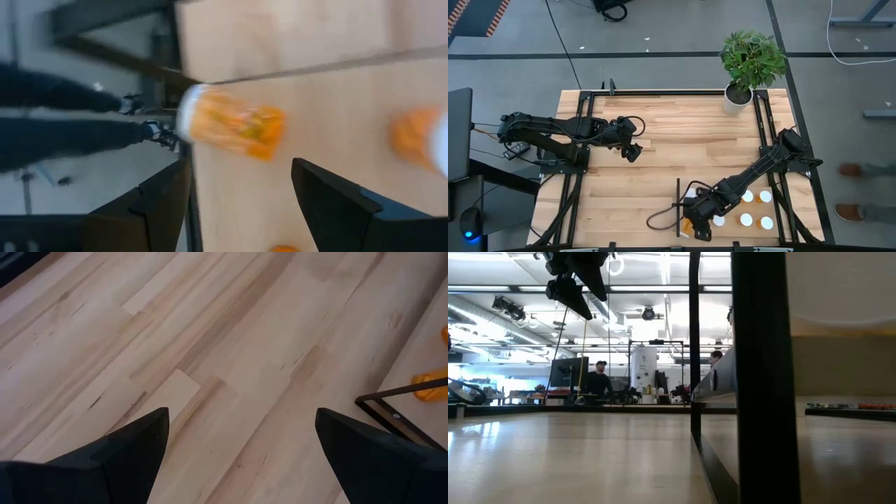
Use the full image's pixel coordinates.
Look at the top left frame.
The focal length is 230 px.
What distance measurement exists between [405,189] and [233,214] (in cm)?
12.6

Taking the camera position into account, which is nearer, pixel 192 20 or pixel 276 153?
pixel 276 153

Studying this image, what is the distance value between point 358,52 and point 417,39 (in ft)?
0.136

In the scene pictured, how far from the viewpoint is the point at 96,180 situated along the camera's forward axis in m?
1.328

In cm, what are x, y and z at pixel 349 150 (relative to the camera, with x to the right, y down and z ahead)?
(9.0, 1.6, 16.0)

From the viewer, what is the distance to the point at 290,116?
0.567 ft

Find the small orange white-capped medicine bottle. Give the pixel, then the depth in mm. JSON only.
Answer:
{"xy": [231, 126], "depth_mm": 148}

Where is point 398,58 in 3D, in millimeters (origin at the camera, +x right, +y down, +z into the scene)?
(119, -47, 152)

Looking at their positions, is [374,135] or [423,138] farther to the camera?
[374,135]

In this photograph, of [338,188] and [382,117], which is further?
[382,117]

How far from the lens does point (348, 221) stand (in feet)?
0.216

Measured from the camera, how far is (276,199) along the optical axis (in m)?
0.180

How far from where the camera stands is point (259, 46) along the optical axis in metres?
0.219

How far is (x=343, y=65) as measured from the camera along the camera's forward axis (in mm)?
172

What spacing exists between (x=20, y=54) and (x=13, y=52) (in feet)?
0.244

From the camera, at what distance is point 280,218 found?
0.589 ft

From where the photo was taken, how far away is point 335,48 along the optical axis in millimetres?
197

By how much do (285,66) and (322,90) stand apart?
0.191 feet
